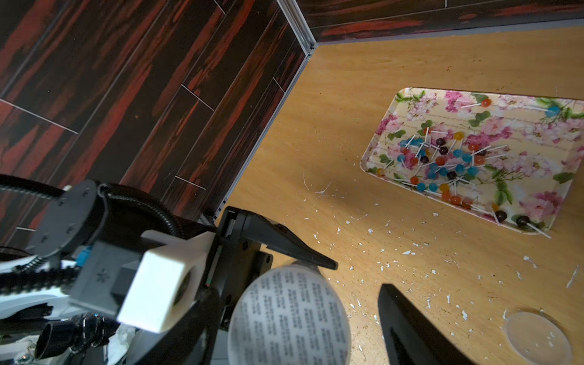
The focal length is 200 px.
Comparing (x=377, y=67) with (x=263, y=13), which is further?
(x=263, y=13)

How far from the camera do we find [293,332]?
85mm

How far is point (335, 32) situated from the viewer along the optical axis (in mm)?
687

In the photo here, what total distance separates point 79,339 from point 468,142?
122.5cm

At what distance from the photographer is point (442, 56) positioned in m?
0.47

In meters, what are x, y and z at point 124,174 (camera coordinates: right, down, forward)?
(-0.461, -0.017, 0.549)

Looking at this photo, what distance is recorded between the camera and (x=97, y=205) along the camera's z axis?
146 millimetres

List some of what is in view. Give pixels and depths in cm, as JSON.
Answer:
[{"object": "tray", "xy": [534, 202], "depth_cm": 30.0}]

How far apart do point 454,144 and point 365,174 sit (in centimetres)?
16.9

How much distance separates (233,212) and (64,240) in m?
0.11

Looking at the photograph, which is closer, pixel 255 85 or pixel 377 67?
pixel 377 67

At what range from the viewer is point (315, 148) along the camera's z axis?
1.872 ft

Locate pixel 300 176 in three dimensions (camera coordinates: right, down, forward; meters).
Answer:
(0.012, -0.010, 0.564)

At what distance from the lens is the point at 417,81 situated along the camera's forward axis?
0.48 m

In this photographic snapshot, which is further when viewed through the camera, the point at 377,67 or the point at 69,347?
the point at 69,347

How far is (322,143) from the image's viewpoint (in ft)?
1.86

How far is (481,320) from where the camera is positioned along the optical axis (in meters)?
0.29
